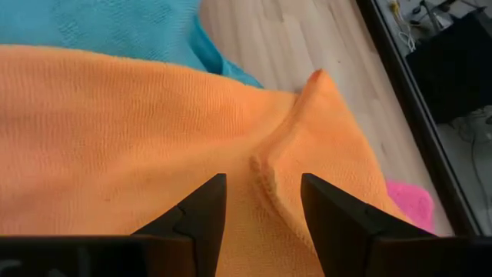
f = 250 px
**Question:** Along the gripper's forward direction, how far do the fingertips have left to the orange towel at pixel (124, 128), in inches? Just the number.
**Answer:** 1.5

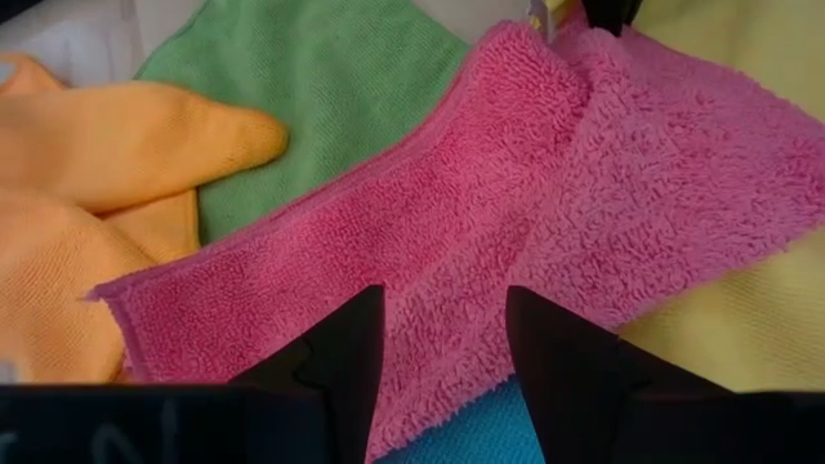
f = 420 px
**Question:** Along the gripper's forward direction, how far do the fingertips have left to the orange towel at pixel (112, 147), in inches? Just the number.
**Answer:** 5.2

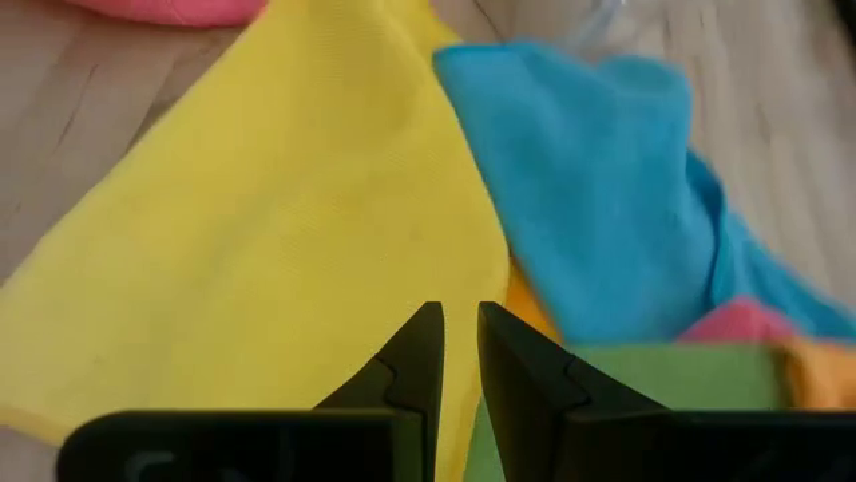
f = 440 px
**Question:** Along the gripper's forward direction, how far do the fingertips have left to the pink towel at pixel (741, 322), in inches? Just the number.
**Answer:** 3.5

